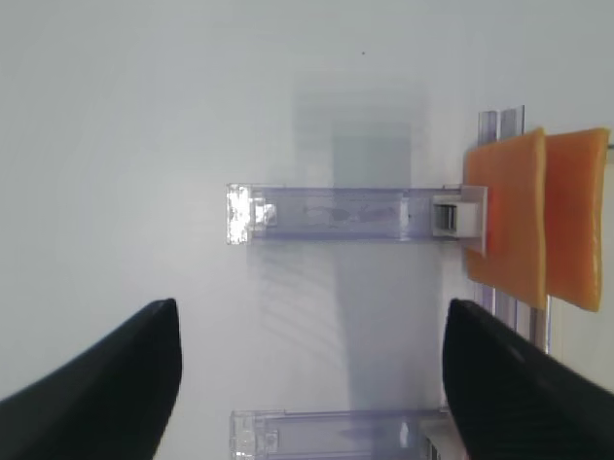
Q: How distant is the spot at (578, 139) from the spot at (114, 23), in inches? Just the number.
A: 10.6
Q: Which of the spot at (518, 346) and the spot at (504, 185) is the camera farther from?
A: spot at (504, 185)
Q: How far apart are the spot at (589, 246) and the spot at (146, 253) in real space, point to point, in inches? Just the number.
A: 9.8
